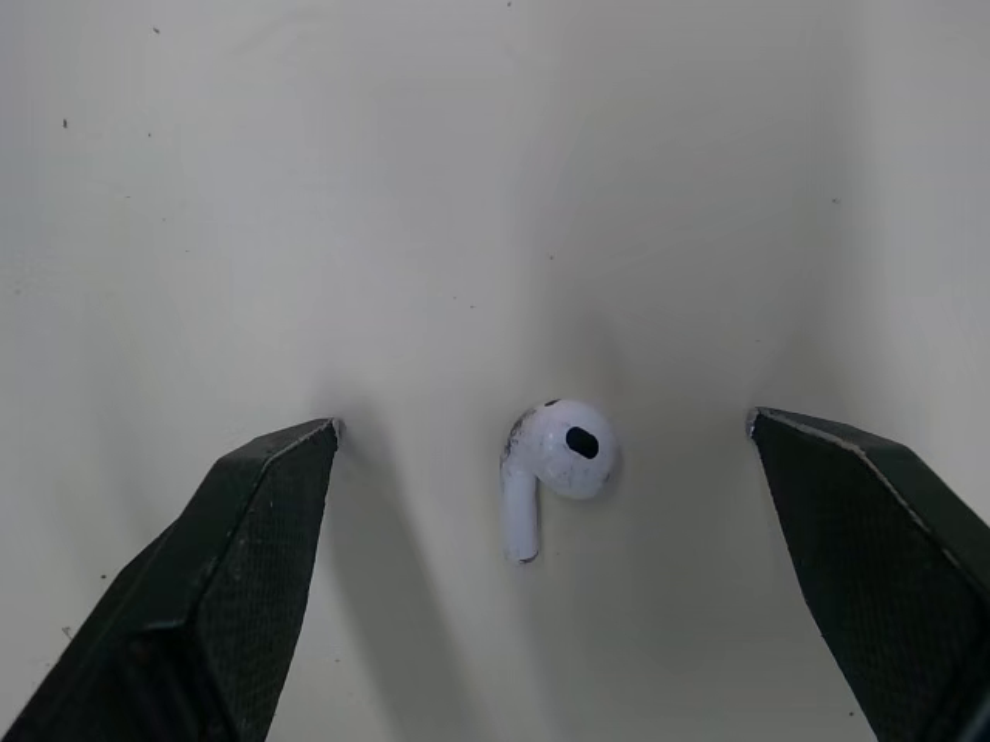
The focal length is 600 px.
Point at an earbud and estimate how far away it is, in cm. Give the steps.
Location: (562, 444)
Endpoints: (502, 512), (599, 414)
Size in the image = √((599 - 502)² + (512 - 414)²) = 138 px
Actual size ≈ 2.3 cm
Depth = focal length · actual size / size in the image = 600 · 2.3 / 138 = 10.0 cm
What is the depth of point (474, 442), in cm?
10.3
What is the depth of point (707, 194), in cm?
9.4
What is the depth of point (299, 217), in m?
0.096
